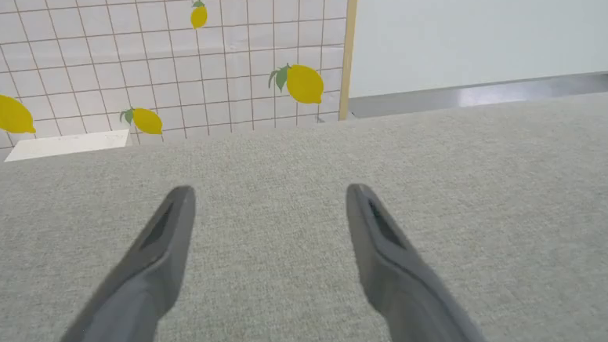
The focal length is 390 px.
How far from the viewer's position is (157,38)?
695 millimetres

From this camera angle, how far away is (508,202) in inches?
8.90

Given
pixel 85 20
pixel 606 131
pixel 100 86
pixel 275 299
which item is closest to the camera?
pixel 275 299

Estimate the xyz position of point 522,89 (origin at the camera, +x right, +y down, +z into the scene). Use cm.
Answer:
(67.1, -25.4, 127.4)

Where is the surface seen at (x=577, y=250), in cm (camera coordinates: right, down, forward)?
(12.7, 3.7, 19.4)

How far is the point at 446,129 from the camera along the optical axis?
0.313m

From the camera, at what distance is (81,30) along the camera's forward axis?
0.645 m

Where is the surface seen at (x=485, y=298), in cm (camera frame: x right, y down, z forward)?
(7.3, 5.2, 16.6)

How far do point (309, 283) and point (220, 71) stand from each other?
2.199 ft

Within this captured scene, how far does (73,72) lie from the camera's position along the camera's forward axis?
677 mm

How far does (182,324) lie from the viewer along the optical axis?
14.6 cm

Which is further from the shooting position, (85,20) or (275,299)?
(85,20)

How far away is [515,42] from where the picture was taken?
117.4cm

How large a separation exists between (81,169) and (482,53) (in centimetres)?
116.9

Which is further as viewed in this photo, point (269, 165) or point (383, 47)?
point (383, 47)

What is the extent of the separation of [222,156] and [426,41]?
96.1cm

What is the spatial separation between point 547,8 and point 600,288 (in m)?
1.221

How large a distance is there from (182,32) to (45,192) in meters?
0.555

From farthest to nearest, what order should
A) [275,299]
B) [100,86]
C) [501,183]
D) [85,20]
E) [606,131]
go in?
[100,86] > [85,20] > [606,131] > [501,183] > [275,299]

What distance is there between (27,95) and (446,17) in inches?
40.03

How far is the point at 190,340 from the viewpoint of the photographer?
0.141 metres

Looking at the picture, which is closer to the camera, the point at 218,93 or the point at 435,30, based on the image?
the point at 218,93

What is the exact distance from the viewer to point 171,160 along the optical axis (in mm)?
264
